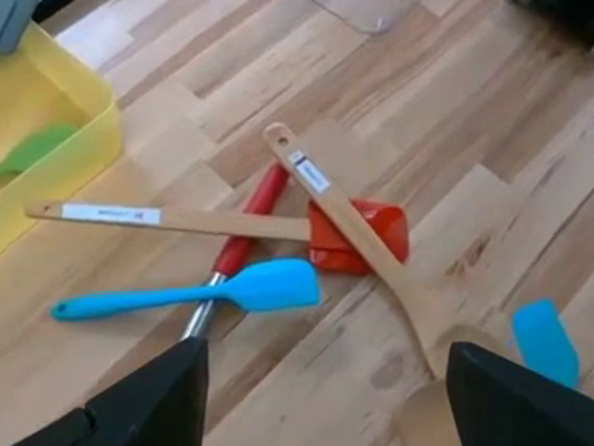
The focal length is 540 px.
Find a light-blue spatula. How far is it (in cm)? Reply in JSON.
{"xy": [192, 293], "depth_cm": 40.7}
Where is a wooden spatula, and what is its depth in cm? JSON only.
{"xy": [421, 307], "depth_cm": 41.9}
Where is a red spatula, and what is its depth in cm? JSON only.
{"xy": [165, 220], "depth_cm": 41.3}
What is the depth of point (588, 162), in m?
0.487
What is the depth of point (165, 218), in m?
0.413
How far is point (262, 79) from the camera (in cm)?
51.3
